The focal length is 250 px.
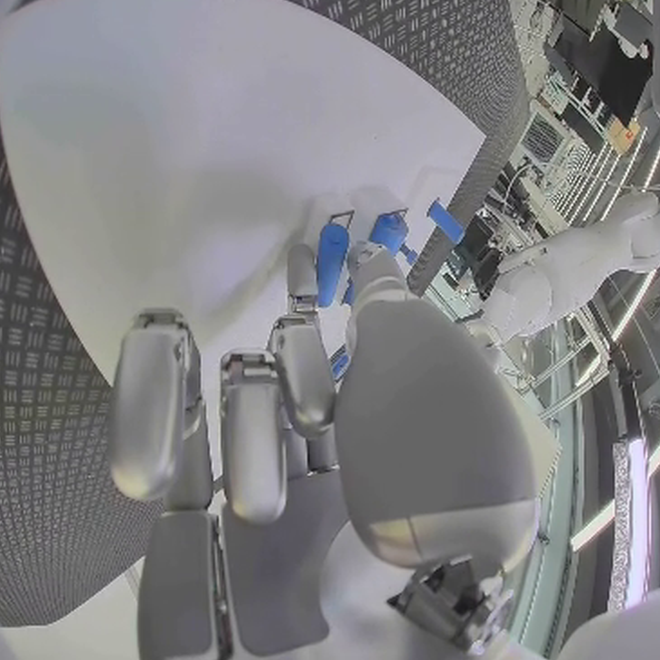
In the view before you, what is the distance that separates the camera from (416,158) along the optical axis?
0.513 feet

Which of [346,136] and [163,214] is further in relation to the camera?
[346,136]

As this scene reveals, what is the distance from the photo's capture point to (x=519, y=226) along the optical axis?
0.579 m

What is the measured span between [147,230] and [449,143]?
0.229m

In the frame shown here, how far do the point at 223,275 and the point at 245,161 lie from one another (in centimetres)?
4.2

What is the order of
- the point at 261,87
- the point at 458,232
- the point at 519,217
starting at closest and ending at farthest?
the point at 261,87, the point at 458,232, the point at 519,217

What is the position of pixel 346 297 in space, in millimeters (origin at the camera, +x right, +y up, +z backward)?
(13, 20, -187)

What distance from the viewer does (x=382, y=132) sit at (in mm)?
116

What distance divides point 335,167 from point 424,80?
75 mm

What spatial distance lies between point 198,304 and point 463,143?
263 mm

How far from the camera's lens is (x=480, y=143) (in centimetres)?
23.4

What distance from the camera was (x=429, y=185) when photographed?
7.93 inches

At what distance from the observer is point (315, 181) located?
10.8 cm

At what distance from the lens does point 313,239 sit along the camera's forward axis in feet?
0.416

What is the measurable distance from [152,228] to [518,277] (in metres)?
0.435

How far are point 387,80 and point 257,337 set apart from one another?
0.140m

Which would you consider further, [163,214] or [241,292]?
[241,292]

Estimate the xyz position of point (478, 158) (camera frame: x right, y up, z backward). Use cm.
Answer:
(20.3, 19.2, -26.2)

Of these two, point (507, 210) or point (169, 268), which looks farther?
point (507, 210)

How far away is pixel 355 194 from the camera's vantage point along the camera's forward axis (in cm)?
13.4

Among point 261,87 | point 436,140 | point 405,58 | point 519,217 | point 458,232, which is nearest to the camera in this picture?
point 261,87

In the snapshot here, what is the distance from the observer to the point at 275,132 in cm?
7.8

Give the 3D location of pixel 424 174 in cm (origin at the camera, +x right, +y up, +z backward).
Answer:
(7.9, 10.6, -17.9)
